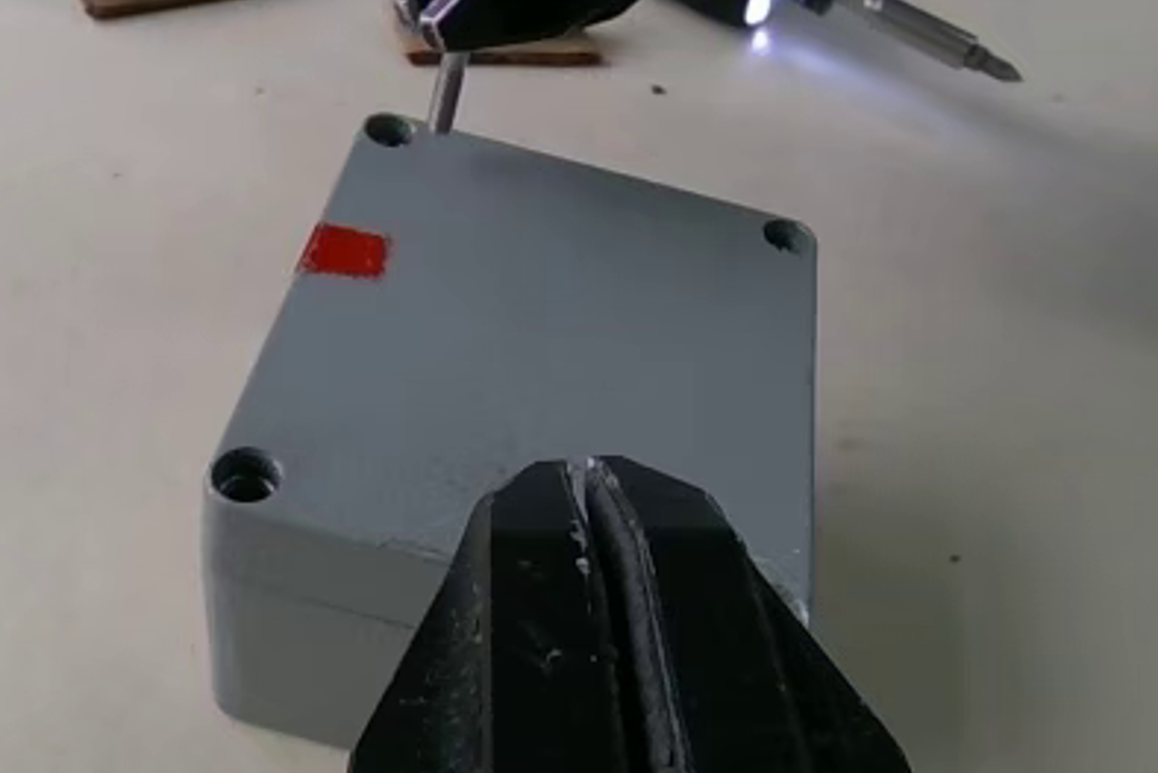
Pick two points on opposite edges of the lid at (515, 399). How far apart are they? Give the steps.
True size ≈ 6.8 cm
Opposite edges: (268, 335), (808, 476)
Size in the image = sqrt((808 - 268)^2 + (476 - 335)^2) = 558 px
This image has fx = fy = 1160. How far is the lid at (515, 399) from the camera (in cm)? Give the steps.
Depth = focal length * true size / size in the image = 1160 * 6.8 / 558 = 14.1 cm
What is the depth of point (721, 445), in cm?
13.6
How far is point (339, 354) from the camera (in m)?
0.145
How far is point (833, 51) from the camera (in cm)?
31.4
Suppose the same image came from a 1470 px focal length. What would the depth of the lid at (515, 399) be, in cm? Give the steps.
Depth = focal length * true size / size in the image = 1470 * 6.8 / 558 = 17.9 cm
